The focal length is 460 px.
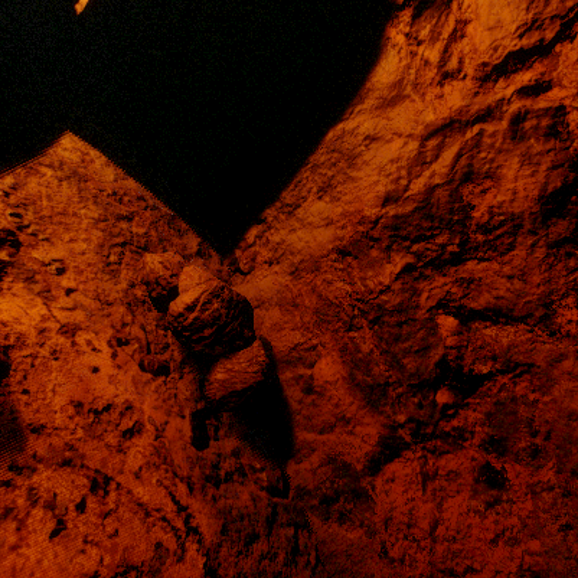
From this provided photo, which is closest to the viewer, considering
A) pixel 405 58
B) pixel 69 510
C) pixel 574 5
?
pixel 69 510

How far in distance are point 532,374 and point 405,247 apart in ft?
1.73

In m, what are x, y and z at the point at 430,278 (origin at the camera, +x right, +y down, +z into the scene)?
(0.46, -0.04, 1.46)

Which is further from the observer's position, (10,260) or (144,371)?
(144,371)

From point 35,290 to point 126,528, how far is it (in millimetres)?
651

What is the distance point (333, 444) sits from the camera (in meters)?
1.58

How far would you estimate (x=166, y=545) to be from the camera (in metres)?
1.15

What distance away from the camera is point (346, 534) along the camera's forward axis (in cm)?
148

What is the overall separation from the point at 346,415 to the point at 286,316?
422 millimetres

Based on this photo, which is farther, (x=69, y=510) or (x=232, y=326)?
(x=232, y=326)

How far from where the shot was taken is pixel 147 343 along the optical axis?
4.89ft

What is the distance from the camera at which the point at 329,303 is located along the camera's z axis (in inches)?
65.1

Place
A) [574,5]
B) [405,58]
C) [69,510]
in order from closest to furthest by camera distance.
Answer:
1. [69,510]
2. [574,5]
3. [405,58]

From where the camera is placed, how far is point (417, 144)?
151 cm

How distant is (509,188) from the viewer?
4.42 ft

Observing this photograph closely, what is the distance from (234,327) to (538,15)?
138 cm

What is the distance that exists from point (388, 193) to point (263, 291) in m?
0.65

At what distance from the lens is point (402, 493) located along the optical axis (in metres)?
1.44

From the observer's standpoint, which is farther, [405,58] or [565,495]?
[405,58]

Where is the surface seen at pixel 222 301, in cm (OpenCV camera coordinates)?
(-22, 3, 159)

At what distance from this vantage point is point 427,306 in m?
1.46

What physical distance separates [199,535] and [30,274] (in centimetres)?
82

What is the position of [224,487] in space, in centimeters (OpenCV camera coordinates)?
(-18, 55, 138)
